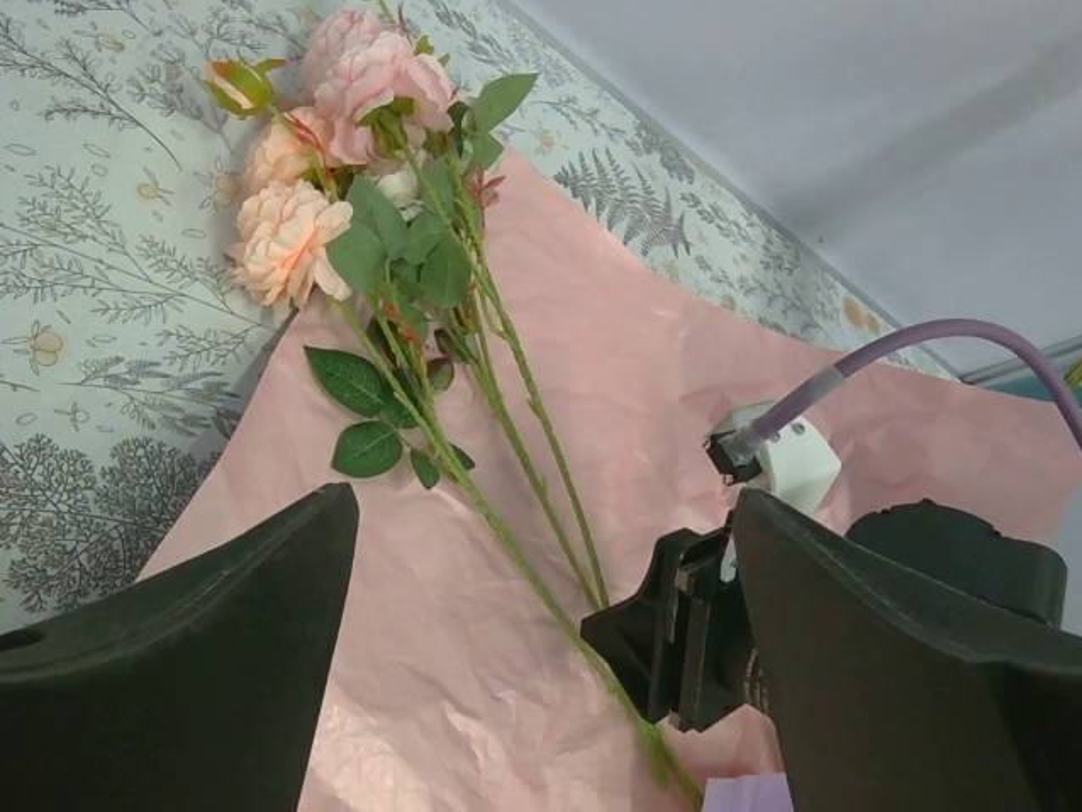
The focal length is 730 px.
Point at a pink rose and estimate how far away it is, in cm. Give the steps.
Pixel: (379, 73)
Edges: (330, 125), (443, 69)
Size in pixels = √((443 − 330)² + (125 − 69)²) = 126 px
Actual size ≈ 6.6 cm
Distance from the camera = focal length × actual size ÷ size in pixels = 730 × 6.6 ÷ 126 = 38.2 cm
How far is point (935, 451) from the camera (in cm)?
48.1
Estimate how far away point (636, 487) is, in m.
0.513
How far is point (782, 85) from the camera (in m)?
0.667
